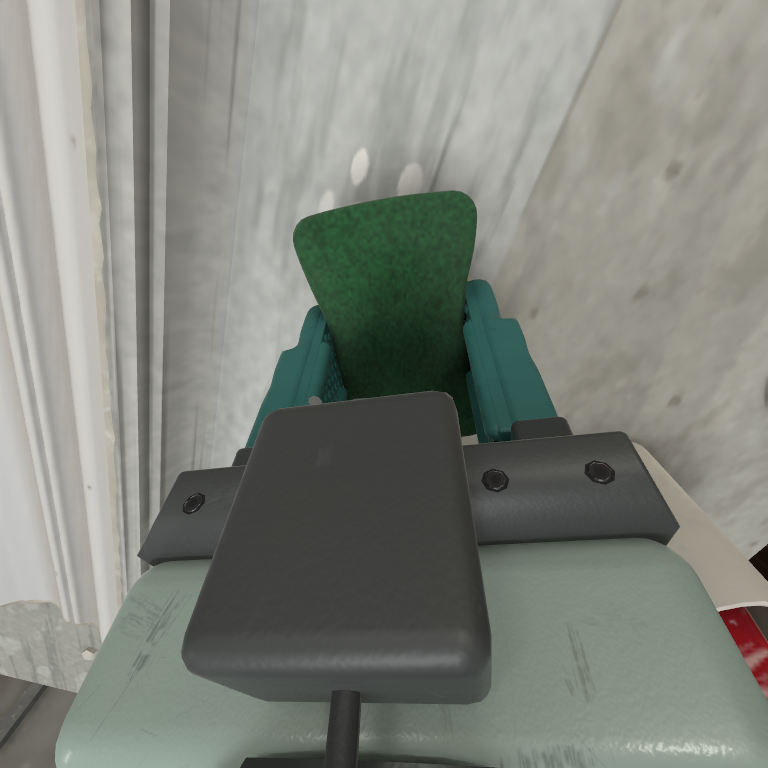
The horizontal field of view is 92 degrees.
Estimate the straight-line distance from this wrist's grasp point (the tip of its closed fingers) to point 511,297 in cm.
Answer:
7.5

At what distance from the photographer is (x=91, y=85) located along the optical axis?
0.439 feet

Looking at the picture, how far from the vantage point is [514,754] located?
0.04 m

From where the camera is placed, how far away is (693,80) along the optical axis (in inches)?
5.90

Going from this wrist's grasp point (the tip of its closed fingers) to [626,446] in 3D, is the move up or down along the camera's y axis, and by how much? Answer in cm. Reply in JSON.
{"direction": "down", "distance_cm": 3.8}

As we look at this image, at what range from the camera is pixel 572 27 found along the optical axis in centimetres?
14.6

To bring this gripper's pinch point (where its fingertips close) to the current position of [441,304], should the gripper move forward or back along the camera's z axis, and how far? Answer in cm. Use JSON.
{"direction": "back", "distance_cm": 2.4}

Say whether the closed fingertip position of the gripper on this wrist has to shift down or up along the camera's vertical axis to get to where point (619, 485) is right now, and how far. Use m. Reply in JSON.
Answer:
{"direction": "down", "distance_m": 0.044}

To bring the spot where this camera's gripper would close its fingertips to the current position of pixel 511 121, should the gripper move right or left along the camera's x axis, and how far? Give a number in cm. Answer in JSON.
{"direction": "right", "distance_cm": 4.9}

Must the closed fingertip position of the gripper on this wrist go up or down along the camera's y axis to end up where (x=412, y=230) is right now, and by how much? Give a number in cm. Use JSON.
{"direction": "up", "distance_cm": 2.5}

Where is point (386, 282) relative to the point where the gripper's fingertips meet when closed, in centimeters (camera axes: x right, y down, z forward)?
(-0.6, -1.0, -2.4)

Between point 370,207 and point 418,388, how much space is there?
0.226 feet

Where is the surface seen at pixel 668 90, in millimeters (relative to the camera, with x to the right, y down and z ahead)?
(117, -121, 152)

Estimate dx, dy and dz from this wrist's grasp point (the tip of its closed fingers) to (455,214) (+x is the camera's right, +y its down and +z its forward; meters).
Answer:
(0.016, -0.028, -0.037)

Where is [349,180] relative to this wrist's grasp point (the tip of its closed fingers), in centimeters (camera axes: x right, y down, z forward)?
(-2.3, -7.1, 2.1)

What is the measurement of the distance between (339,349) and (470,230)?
6.3 centimetres

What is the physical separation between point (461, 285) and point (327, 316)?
0.05 metres

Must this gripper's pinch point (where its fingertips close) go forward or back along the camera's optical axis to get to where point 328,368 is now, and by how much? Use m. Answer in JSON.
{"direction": "back", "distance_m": 0.021}

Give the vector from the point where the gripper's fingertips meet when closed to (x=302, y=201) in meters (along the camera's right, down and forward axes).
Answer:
(-0.047, -0.064, 0.027)

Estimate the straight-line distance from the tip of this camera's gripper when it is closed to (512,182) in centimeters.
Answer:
8.7
